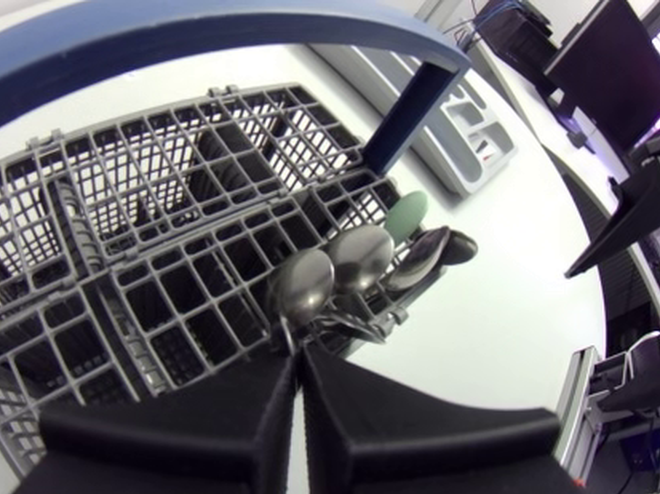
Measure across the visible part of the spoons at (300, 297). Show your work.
Real size ≈ 1.9 cm
Edges: (274, 280), (320, 311)
Apparent size = √((320 - 274)² + (311 - 280)²) = 55 px
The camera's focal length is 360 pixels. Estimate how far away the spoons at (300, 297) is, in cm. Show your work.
Distance from the camera = focal length × real size / apparent size = 360 × 1.9 / 55 = 12.4 cm
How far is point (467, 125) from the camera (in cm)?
53.8
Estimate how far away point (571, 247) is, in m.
0.56
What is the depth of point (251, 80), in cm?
38.6
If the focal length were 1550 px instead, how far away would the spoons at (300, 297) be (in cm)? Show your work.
Distance from the camera = focal length × real size / apparent size = 1550 × 1.9 / 55 = 53.5 cm
